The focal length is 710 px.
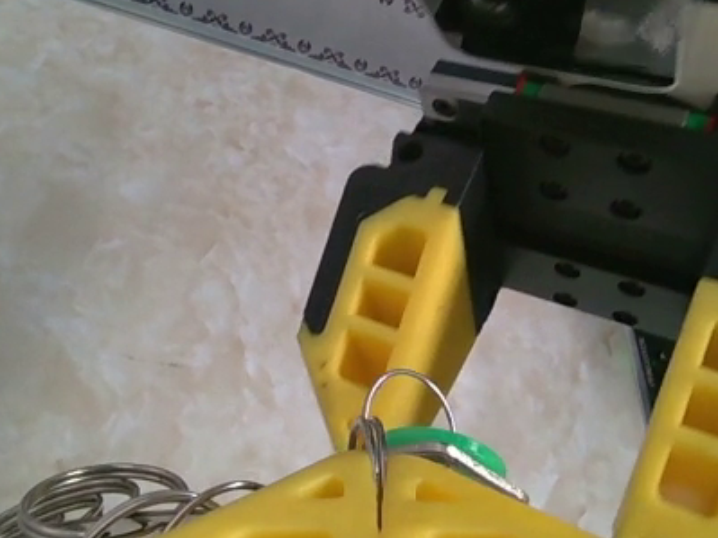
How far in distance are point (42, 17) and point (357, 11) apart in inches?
10.95

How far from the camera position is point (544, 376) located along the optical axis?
0.493m

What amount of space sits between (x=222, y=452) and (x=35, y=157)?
23.8 centimetres

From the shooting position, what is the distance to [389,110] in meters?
0.624

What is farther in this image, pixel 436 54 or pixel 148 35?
pixel 436 54

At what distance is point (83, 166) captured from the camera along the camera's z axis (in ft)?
1.576

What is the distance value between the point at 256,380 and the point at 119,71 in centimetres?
28.2

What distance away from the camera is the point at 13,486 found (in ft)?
1.142

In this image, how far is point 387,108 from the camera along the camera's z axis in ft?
2.055

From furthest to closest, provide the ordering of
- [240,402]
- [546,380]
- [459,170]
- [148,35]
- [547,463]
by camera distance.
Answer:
1. [148,35]
2. [546,380]
3. [547,463]
4. [240,402]
5. [459,170]

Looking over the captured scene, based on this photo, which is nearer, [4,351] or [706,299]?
[706,299]

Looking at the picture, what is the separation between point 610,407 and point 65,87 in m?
0.456

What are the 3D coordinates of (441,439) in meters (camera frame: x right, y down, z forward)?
(0.013, 0.028, 0.116)

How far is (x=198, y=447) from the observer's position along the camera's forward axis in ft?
1.274

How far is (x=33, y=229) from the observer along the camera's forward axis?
17.26 inches

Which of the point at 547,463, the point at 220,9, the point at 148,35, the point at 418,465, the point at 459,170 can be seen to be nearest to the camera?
the point at 418,465

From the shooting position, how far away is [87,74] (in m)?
0.534

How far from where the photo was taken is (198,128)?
536 millimetres

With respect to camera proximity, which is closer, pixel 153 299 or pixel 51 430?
pixel 51 430

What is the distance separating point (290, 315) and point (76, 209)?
154 millimetres

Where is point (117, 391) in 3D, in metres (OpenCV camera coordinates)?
(-0.132, 0.067, 0.393)

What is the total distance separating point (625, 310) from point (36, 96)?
1.518 ft

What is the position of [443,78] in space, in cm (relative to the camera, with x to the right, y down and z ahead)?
(2.0, -4.4, 16.2)
